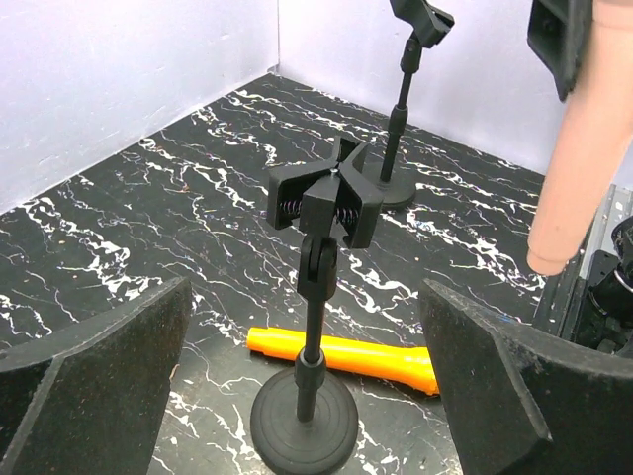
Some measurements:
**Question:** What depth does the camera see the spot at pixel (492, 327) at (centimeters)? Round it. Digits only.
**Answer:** 9

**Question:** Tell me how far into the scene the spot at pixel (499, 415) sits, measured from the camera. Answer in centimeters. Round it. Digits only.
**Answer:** 9

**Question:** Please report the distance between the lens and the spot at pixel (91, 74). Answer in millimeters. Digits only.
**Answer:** 600

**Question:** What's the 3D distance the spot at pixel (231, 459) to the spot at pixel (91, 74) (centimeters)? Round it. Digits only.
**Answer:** 59

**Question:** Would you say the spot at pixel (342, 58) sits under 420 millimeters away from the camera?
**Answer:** No

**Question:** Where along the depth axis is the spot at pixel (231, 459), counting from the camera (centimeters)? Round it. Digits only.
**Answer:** 37

